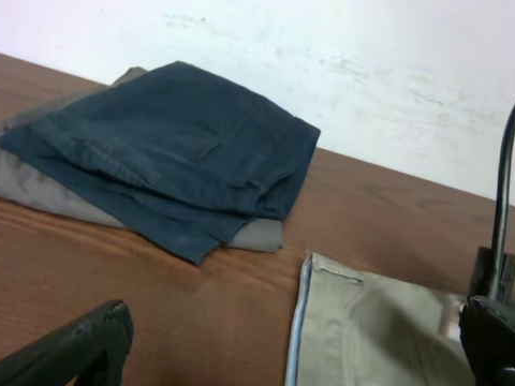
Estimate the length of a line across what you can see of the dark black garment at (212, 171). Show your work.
Physical span ≈ 27.5 cm
Endpoints: (88, 97), (286, 216)
Apparent span = √((286 − 88)² + (216 − 97)²) = 231 px
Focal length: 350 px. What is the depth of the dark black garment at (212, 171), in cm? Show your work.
Depth = focal length × physical span / apparent span = 350 × 27.5 / 231 = 41.7 cm
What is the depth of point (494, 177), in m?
0.64
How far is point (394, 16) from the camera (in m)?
0.51
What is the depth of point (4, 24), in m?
0.52
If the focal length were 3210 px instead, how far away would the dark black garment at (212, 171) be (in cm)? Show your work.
Depth = focal length × physical span / apparent span = 3210 × 27.5 / 231 = 382.1 cm
